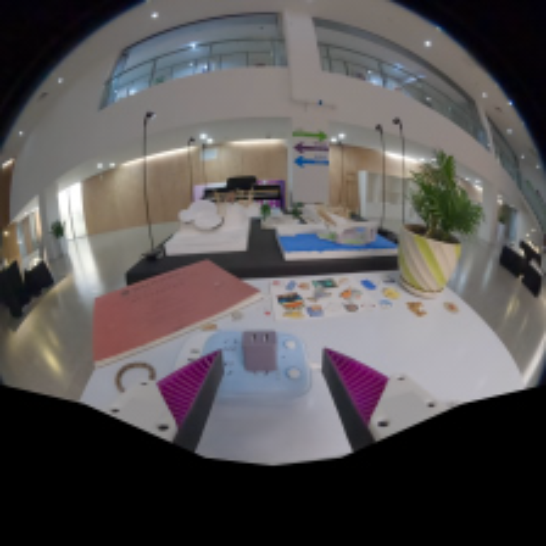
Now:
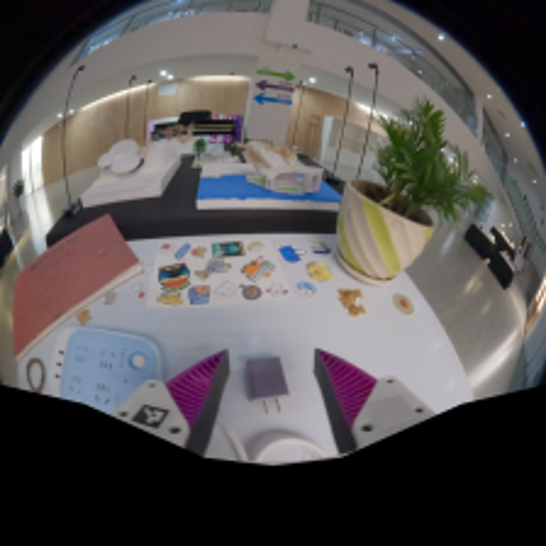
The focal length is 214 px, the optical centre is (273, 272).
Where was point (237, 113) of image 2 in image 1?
[278, 177]
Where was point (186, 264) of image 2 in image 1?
[298, 293]
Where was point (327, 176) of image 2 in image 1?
[378, 229]
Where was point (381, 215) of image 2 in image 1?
[426, 244]
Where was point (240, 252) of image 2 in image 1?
[334, 285]
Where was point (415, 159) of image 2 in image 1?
[440, 200]
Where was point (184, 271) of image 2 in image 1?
[297, 298]
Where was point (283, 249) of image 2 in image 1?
[363, 282]
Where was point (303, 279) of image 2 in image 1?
[382, 298]
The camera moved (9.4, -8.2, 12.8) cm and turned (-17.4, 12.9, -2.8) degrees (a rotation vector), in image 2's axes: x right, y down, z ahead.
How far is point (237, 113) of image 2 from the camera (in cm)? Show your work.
Same point in image 1: (278, 177)
Lens distortion: too large to triangulate
Estimated depth ≈ 366.0 cm
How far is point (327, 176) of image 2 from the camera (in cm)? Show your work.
Same point in image 1: (378, 229)
Lens distortion: too large to triangulate
Estimated depth ≈ 88.1 cm
